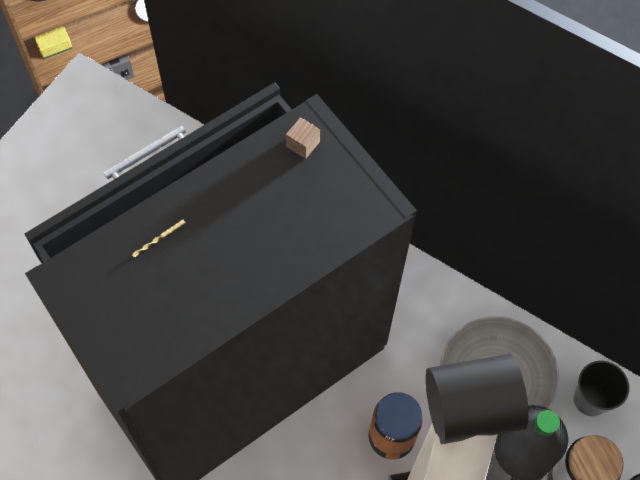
Operator: checking depth order, the cube located at [302, 138] or the cup located at [600, 388] nearer the camera? Reply in plain English.
Robot: The cube, I think.
Operator: How do the point at [406, 396] and the point at [211, 162] compare, which is closer to the camera? Reply in plain English.
Robot: That's the point at [211, 162].
Operator: Does the point at [625, 383] or the bottle located at [529, 448] sit farther from the camera? Reply in plain English.
Robot: The point at [625, 383], it's more distant.
Operator: Which is further into the scene, the point at [237, 148] or the point at [389, 420]? Reply in plain English.
Robot: The point at [389, 420].
Operator: how far away is the point at [628, 361] from the camera in this shot
Reply in plain English.
Robot: The point at [628, 361] sits about 2.15 m away.
